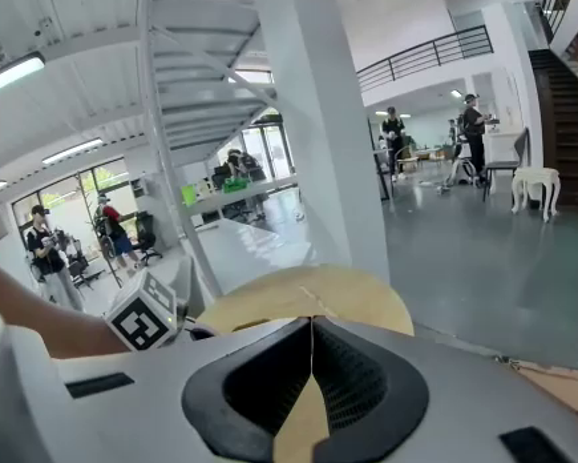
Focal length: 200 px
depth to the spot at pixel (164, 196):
430.0 centimetres
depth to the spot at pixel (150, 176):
407.1 centimetres
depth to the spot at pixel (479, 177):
213.2 centimetres
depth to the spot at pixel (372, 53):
417.3 centimetres
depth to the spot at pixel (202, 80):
119.7 centimetres
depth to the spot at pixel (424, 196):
251.6 centimetres
